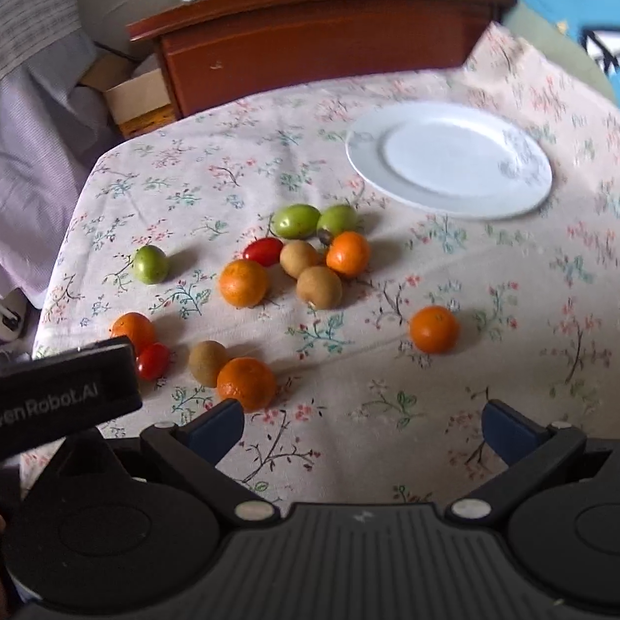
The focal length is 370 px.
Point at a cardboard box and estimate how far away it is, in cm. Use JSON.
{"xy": [140, 107], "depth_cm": 45.3}
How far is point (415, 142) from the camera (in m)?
0.35
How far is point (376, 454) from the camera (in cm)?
19.1
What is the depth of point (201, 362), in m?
0.20
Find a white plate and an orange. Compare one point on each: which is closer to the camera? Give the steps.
White plate: at (437, 156), depth ≈ 33.4 cm
Orange: at (247, 379), depth ≈ 19.1 cm
Compare the depths: 19.1 < 33.4
Closer: orange
